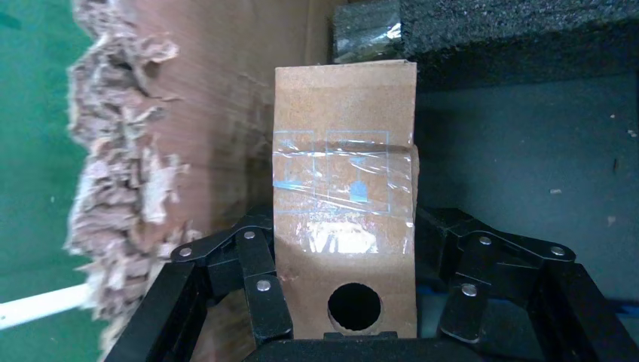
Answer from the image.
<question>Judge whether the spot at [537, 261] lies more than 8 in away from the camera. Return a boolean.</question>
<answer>False</answer>
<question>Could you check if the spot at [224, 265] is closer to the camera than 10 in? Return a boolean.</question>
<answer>True</answer>
